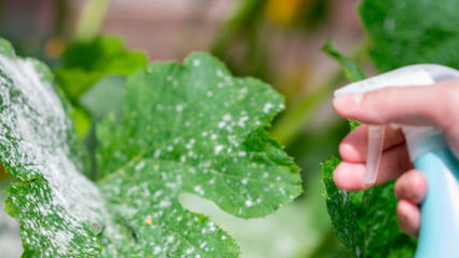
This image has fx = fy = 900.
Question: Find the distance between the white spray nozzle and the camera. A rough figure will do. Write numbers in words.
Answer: fifty-one centimetres

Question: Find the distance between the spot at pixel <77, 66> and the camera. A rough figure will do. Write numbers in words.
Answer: seventy centimetres

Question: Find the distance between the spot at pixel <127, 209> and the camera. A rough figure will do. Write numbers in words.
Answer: sixty-two centimetres

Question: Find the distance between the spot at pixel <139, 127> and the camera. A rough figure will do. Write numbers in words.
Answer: sixty-four centimetres

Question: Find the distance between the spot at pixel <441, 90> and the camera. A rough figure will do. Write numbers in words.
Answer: forty-eight centimetres

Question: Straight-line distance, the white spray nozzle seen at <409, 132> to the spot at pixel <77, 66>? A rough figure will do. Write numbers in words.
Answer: thirty centimetres

